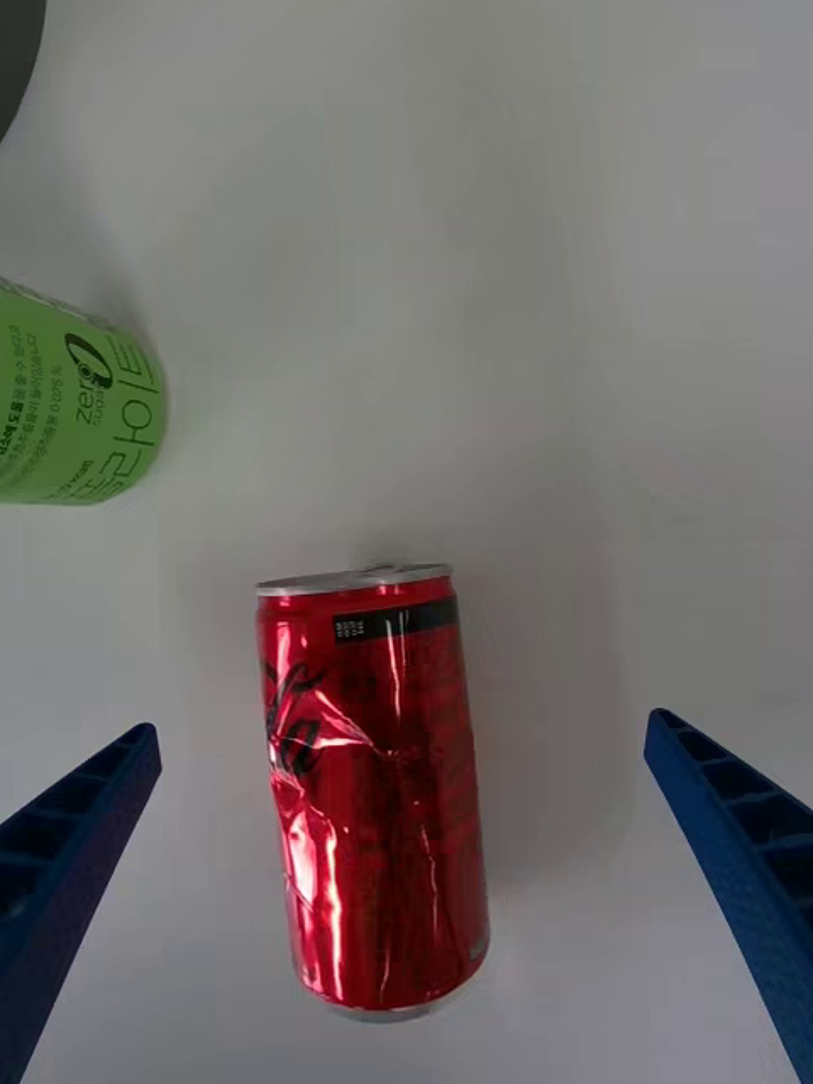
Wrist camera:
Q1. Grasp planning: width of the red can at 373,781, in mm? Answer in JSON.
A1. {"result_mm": 50}

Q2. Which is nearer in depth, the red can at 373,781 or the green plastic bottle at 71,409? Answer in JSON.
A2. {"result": "red can"}

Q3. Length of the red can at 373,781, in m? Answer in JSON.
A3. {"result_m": 0.101}

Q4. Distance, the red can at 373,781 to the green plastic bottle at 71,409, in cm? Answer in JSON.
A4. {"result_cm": 12.7}

